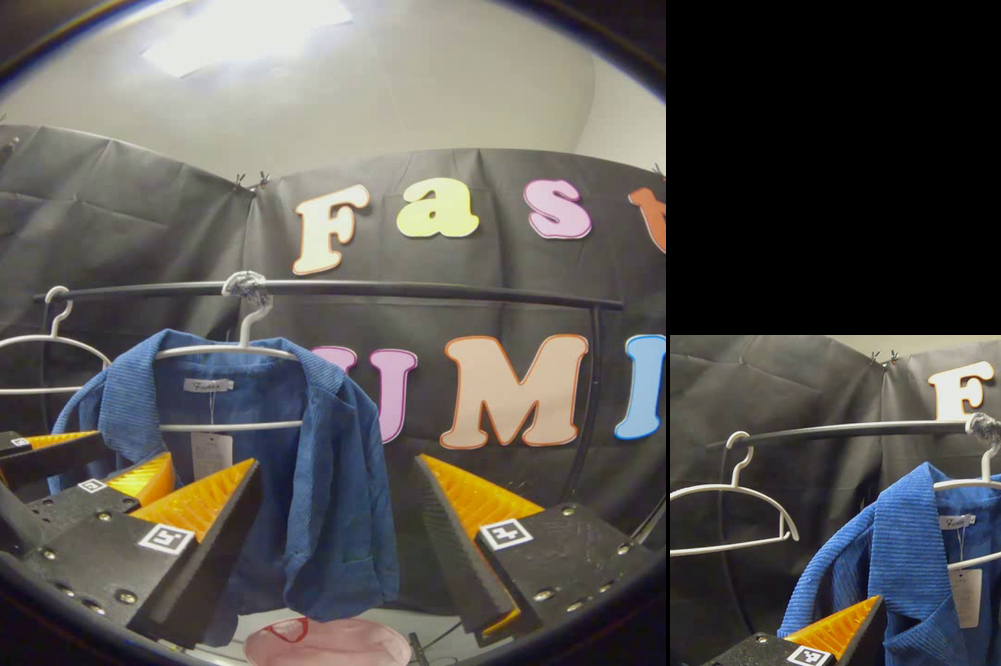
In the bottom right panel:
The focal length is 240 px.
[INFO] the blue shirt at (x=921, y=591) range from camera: 143mm.
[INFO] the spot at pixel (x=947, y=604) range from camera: 139mm.
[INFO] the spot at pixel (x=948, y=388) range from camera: 741mm.
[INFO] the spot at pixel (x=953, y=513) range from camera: 206mm.
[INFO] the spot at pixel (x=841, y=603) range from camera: 155mm.
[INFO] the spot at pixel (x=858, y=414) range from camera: 945mm.
